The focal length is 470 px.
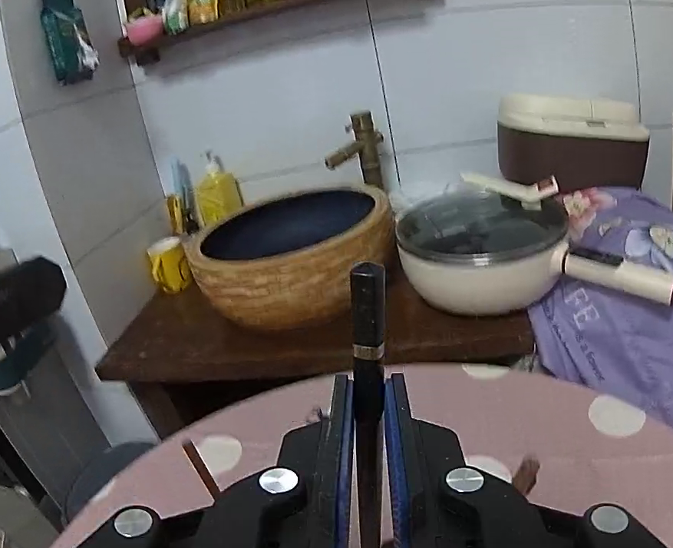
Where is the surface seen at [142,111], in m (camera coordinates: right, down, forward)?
(-0.489, -0.400, 1.061)

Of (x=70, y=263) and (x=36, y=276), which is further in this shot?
(x=70, y=263)

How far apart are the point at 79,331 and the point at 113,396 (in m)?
0.175

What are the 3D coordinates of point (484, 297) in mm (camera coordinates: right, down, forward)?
(214, 35, 661)

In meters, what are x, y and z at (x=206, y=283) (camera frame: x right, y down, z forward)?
(-0.218, 0.016, 0.770)

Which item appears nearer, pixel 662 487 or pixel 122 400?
pixel 662 487

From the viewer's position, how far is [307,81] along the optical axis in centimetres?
98.1

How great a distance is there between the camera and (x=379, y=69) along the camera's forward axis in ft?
3.111

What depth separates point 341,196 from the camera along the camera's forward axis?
967 mm

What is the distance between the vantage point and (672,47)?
79.2 centimetres

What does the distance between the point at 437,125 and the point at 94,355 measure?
893 millimetres

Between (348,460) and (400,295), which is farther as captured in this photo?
(400,295)

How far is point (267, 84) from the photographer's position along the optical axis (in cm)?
99.6

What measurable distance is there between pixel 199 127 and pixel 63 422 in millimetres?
756

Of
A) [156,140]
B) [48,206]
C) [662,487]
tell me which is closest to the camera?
[662,487]

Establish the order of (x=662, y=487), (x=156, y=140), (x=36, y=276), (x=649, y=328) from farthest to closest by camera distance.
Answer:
(x=156, y=140) → (x=649, y=328) → (x=662, y=487) → (x=36, y=276)

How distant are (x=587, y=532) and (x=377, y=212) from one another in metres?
0.748

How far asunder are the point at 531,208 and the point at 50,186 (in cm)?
85.5

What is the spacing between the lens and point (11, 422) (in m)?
0.741

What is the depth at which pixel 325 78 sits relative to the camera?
0.973 meters

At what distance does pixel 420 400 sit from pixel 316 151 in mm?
666

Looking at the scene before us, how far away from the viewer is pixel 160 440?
998mm

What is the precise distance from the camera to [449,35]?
89.1 centimetres
